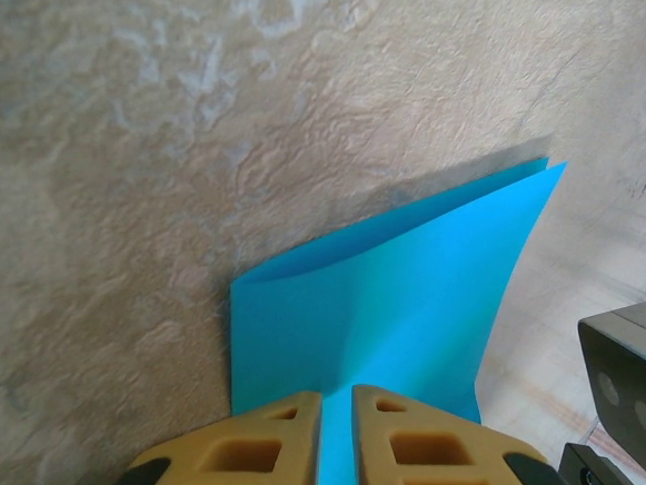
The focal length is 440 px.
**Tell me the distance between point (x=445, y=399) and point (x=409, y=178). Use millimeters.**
That's roughly 95 mm.

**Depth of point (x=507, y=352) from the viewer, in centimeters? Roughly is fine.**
17 cm, roughly.

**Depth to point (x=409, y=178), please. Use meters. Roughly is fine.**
About 0.08 m from the camera.

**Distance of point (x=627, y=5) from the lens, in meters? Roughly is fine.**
About 0.11 m.

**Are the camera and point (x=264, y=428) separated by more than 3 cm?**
Yes.

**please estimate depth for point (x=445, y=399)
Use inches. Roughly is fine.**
6 in from the camera.

